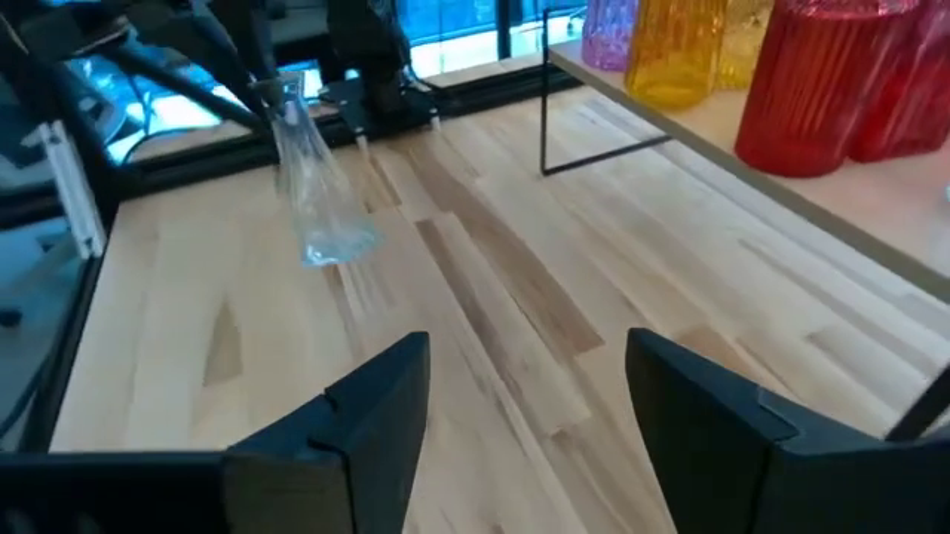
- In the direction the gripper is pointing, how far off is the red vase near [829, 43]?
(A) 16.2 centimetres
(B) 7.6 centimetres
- (A)
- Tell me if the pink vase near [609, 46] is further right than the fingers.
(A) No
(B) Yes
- (B)
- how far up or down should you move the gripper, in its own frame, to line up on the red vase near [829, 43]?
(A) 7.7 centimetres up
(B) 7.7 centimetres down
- (A)
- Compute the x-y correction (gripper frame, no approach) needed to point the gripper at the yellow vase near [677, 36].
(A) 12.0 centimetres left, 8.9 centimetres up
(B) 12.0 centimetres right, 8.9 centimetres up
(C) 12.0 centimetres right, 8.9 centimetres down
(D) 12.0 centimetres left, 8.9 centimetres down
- (B)
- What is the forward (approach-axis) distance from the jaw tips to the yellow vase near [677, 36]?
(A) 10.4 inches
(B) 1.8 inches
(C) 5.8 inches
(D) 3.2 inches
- (A)
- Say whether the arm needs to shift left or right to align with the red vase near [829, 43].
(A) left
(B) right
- (B)
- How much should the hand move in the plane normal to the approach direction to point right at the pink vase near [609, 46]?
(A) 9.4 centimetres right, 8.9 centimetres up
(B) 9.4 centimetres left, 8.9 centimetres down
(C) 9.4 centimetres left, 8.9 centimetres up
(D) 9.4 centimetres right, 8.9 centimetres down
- (A)
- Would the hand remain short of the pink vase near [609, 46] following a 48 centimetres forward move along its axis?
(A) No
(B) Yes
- (A)
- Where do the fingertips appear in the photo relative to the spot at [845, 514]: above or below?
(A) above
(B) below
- (A)
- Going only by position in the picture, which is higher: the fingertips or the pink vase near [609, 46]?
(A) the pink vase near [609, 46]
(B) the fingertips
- (A)
